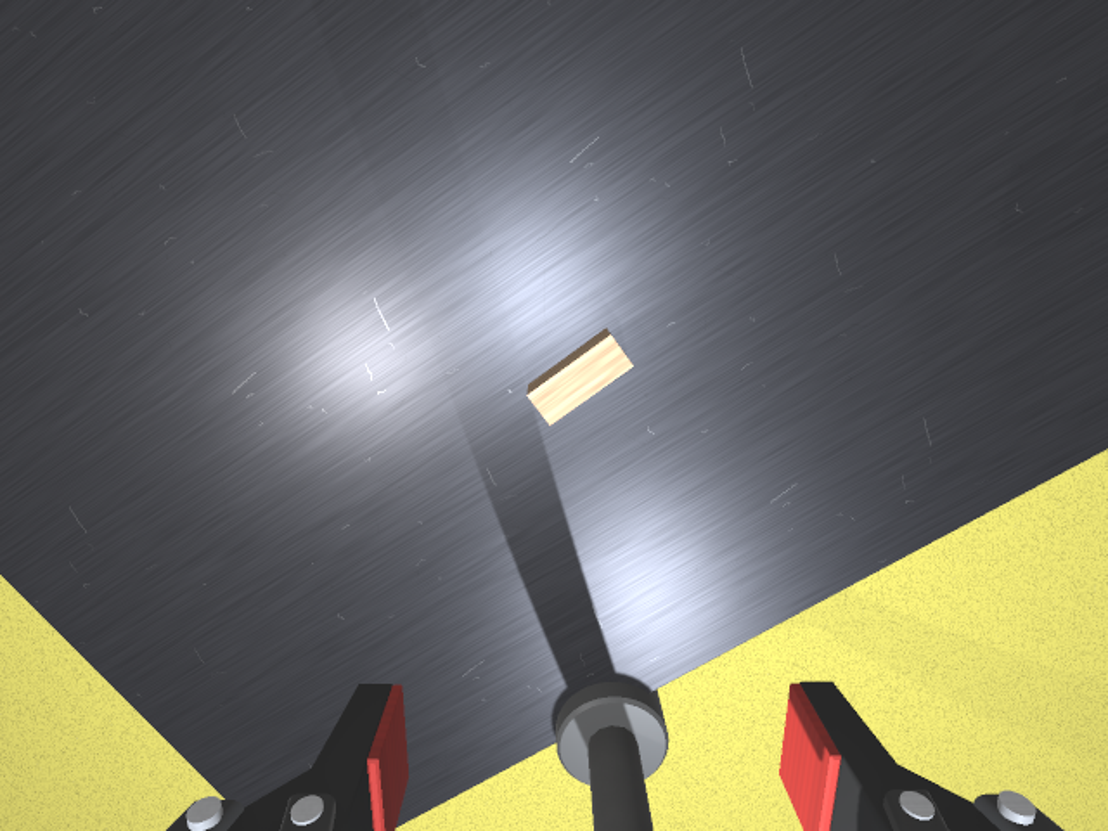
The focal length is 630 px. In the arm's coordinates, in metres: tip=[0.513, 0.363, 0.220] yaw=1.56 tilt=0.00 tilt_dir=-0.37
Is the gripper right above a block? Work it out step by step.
Block: at (579, 376)
Where the gripper would land: (562, 391)
Gap right in the picture ≈ 0.011 m
Gap up in the picture ≈ 0.010 m
Picture right, in the arm's axes = (cos(yaw), sin(yaw)) = (cos(1.56), sin(1.56)) = (0.011, 1.000)
Picture up, in the arm's axes = (-sin(yaw), cos(yaw)) = (-1.000, 0.011)
Move = gap right × picture right + gap up × picture up = 0.011 × (0.011, 1.000) + 0.010 × (-1.000, 0.011) = (-0.010, 0.011) m
Goal = tip + move = (0.513, 0.363) + (-0.010, 0.011) = (0.503, 0.374) m
Distance to move = √((-0.010)² + 0.011²) = 0.015 m
Lined up (within 0.02 m)? 0.015 < 0.02, so yes
